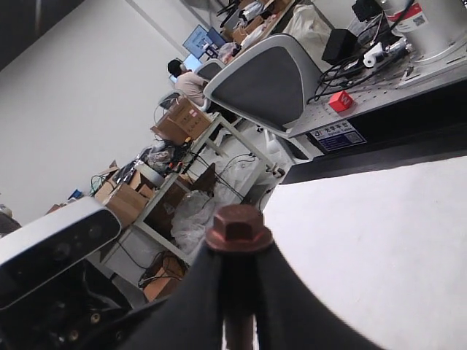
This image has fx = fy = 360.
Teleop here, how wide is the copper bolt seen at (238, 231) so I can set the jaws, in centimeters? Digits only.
1.7
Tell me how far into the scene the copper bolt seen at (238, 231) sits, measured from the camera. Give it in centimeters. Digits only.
10.2
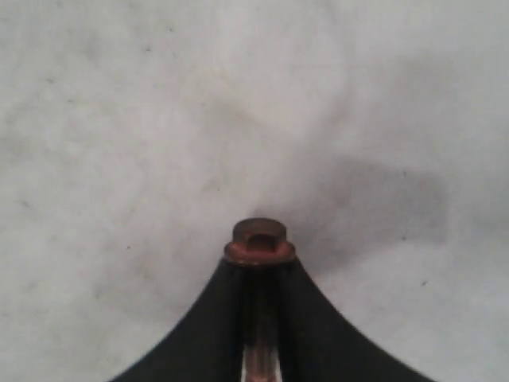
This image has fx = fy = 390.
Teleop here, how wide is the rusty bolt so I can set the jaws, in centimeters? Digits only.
1.7
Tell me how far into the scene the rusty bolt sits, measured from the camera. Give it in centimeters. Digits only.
10.8
